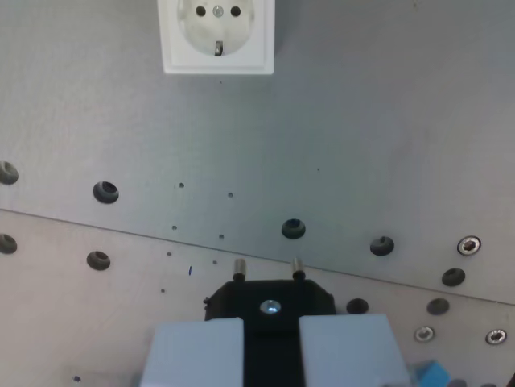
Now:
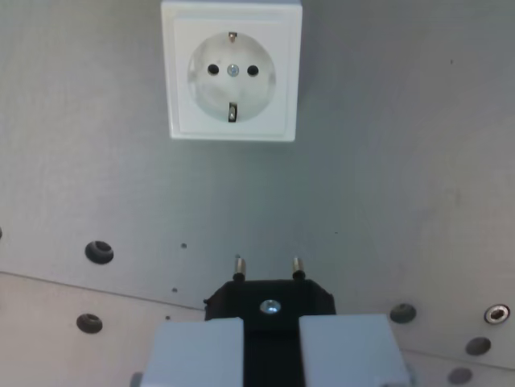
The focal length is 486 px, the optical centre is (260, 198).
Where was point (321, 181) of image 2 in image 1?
[303, 121]
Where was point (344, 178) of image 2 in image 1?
[323, 117]
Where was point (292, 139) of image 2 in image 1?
[271, 71]
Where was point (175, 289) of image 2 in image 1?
[174, 227]
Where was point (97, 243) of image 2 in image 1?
[104, 184]
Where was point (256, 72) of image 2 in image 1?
[238, 13]
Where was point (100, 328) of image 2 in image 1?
[109, 265]
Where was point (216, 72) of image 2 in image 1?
[203, 13]
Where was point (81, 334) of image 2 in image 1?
[91, 271]
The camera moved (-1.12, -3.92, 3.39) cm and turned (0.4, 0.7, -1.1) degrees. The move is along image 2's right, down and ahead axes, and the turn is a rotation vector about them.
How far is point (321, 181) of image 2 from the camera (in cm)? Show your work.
In image 1: (303, 121)
Lens distortion: small
Corrected for the turn = (303, 121) rotated by (-0.4, -0.7, 1.1) degrees = (298, 125)
Disparity in y = 125 - 181 = -56 px
Pixels from centre = 125 - 198 = -73 px
Depth = (focal length * move down - pixels from centre * move ahead) / disparity = (486 * (-3.92) - (-73) * 3.39) / (-56) = (-1905.12 - (-247.47)) / (-56) = -1657.65 / (-56) = 29.6 cm
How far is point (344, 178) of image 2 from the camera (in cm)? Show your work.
In image 1: (323, 117)
Lens distortion: small
Corrected for the turn = (323, 117) rotated by (-0.4, -0.7, 1.1) degrees = (318, 122)
Disparity in y = 122 - 178 = -56 px
Pixels from centre = 122 - 198 = -76 px
Depth = (focal length * move down - pixels from centre * move ahead) / disparity = (486 * (-3.92) - (-76) * 3.39) / (-56) = (-1905.12 - (-257.64)) / (-56) = -1647.48 / (-56) = 29.4 cm
